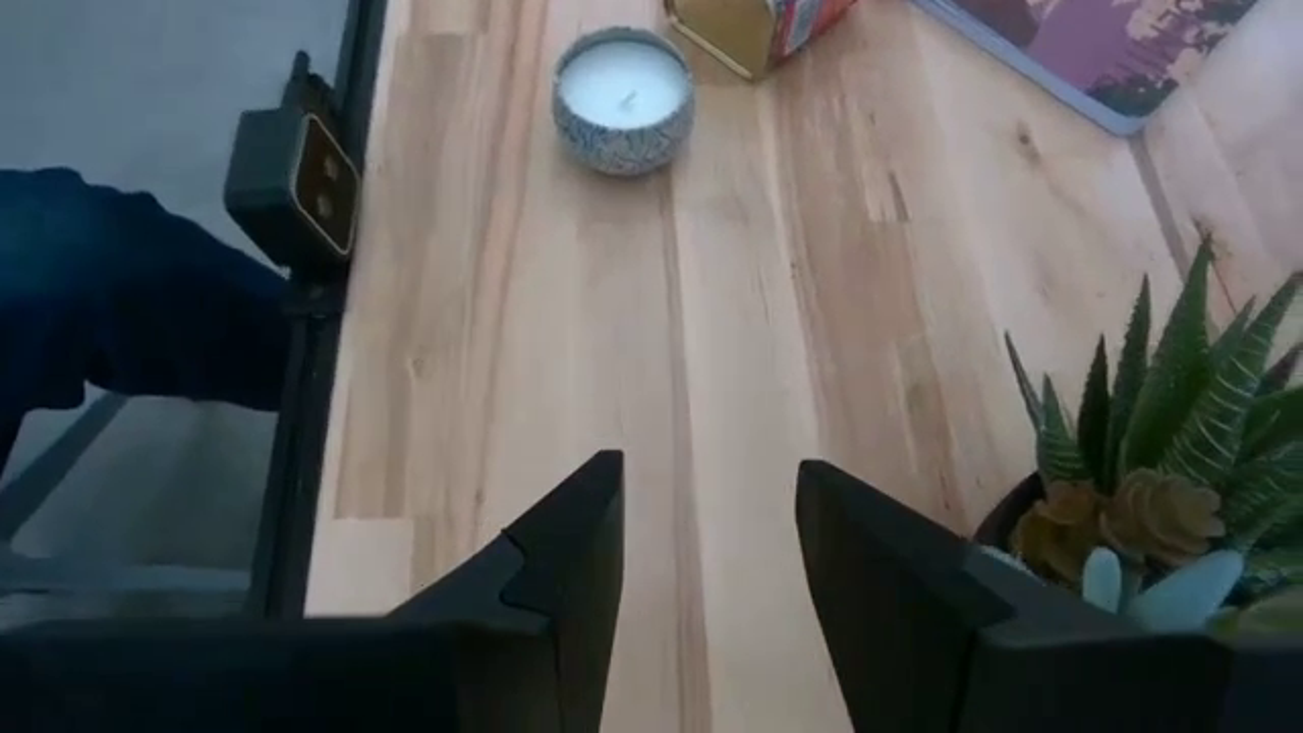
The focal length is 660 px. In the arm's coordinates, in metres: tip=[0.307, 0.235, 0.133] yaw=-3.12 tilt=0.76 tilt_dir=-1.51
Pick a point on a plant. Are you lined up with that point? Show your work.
Plant: at (1202, 434)
Where the gripper would land, going straight down: (698, 573)
Offset right in the picture ≈ 0.124 m
Offset up in the picture ≈ 0.024 m
Picture right, in the arm's axes = (cos(yaw), sin(yaw)) = (cos(-3.12), sin(-3.12)) = (-1.000, -0.022)
Picture up, in the arm's axes = (-sin(yaw), cos(yaw)) = (0.022, -1.000)
Move = offset right × picture right + offset up × picture up = 0.124 × (-1.000, -0.022) + 0.024 × (0.022, -1.000) = (-0.123, -0.027) m
New position = tip + move = (0.307, 0.235) + (-0.123, -0.027) = (0.184, 0.208) m
Distance to move = √((-0.123)² + (-0.027)²) = 0.126 m
Lined up (within 0.02 m)? 0.126 ≥ 0.02, so no
